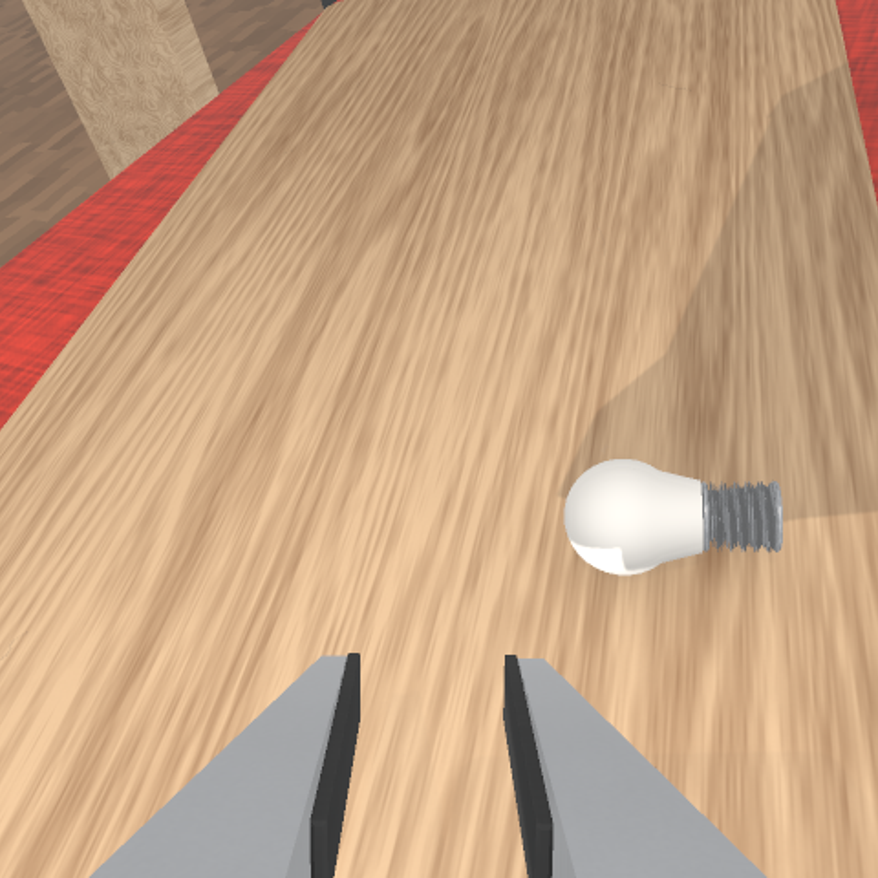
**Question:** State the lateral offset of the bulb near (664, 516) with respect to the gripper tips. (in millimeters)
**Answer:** right 43 mm

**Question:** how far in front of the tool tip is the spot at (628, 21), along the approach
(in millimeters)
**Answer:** approximately 282 mm

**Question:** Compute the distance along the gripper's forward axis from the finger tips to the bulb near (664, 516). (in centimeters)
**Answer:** approximately 3.9 cm

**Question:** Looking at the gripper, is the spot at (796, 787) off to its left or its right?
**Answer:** right

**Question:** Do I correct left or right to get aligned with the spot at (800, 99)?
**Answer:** right

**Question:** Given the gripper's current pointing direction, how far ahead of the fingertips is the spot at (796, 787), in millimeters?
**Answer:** approximately 10 mm

